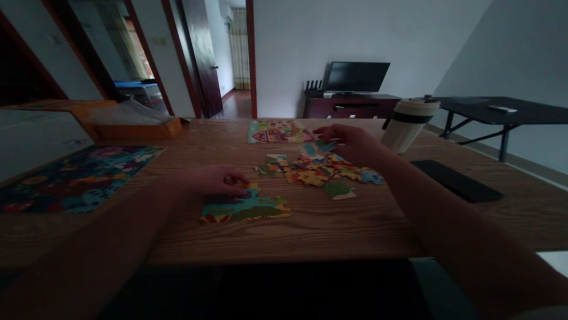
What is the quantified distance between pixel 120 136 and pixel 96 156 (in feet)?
0.457

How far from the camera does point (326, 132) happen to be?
33.4cm

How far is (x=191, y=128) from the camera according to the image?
2.297 feet

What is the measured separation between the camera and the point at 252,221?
11.67 inches

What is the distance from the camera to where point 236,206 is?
0.326m

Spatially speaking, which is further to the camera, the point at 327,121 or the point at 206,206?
the point at 327,121

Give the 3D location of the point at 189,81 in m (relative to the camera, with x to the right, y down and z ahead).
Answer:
(-1.257, -1.388, 2.349)

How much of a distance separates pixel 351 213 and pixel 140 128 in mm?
694

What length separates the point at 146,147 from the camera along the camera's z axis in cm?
52.7

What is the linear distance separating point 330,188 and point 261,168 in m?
0.171

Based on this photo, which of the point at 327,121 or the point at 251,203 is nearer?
the point at 251,203

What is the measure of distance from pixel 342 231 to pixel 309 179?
0.154m

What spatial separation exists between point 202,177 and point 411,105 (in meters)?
0.541

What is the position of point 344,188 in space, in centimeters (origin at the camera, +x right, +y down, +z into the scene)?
(12.8, 8.1, 39.6)

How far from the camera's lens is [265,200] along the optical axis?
34.6 cm

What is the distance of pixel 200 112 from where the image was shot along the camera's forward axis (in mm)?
2772

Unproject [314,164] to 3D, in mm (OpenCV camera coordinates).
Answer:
(78, 16, 471)

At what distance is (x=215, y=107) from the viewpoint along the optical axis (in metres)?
3.142

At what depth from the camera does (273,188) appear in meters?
0.380

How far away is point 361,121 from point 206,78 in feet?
8.987

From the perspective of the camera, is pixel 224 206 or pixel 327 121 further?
pixel 327 121
